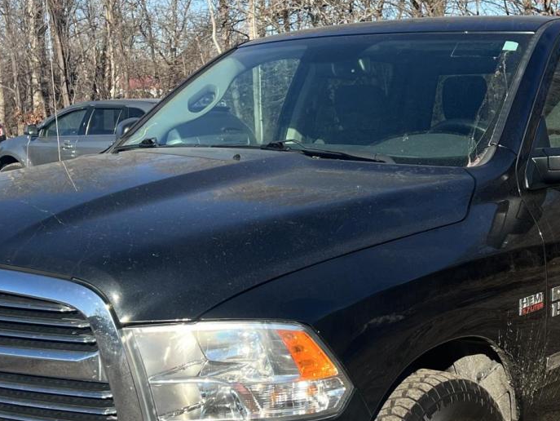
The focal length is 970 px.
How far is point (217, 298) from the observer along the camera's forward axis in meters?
2.24

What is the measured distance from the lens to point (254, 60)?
4.25 m

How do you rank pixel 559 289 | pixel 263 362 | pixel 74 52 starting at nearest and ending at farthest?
pixel 263 362 < pixel 559 289 < pixel 74 52

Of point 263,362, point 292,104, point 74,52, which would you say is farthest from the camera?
point 74,52

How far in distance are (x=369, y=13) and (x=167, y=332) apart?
46.0 ft

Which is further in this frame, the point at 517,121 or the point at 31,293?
the point at 517,121

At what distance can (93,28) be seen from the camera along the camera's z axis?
2487 cm

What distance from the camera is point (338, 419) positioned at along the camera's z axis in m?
2.26

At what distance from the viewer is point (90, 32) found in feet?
81.9

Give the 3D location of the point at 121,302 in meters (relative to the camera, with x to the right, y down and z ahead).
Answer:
(-0.36, 0.21, 2.21)

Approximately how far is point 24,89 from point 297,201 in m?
25.9

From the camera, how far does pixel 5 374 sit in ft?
7.71

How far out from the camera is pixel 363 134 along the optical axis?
137 inches

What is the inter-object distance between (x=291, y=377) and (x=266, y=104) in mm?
1831

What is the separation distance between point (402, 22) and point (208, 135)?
933mm

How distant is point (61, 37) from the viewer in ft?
79.2

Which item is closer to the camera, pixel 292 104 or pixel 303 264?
pixel 303 264

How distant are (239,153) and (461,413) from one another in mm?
1281

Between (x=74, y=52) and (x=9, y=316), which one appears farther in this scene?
(x=74, y=52)

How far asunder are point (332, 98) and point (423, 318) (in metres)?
1.39

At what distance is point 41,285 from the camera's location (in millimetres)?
2264

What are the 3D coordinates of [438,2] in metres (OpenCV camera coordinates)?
(2.65, -3.46, 16.36)

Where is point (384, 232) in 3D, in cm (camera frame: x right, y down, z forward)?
(28, 6, 261)
